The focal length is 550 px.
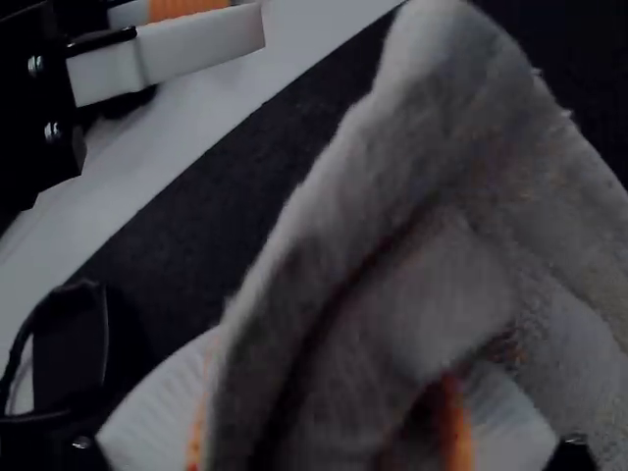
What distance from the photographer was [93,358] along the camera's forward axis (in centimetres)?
33.8

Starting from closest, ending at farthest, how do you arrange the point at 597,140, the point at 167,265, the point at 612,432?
the point at 612,432
the point at 597,140
the point at 167,265

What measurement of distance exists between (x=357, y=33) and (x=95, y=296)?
0.26m

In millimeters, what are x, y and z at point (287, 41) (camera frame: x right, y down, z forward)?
(-30, -179, 445)

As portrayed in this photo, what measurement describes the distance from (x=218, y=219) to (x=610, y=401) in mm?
255

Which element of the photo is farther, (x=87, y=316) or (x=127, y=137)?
(x=127, y=137)

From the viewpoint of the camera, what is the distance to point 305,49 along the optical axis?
1.376ft

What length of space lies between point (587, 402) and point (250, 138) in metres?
0.28

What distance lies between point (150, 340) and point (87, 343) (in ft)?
0.23

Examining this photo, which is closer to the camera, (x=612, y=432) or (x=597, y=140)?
(x=612, y=432)

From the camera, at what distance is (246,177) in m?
0.34

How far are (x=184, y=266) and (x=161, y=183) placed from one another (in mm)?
141

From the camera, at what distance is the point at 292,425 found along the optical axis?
0.12 metres

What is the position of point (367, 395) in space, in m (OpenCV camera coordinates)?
(0.011, 0.035, 0.123)

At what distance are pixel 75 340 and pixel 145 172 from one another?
180mm

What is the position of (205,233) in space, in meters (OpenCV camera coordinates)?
(-0.073, -0.008, 0.336)

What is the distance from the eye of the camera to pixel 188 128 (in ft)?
1.54

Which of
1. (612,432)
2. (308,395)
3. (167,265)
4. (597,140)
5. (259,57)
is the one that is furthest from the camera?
(259,57)

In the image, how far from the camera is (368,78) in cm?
32.2

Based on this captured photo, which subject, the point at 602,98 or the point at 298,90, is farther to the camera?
the point at 298,90

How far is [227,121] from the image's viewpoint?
1.426ft

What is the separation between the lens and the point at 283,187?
1.031 ft

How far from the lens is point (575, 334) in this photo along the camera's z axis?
0.17 metres
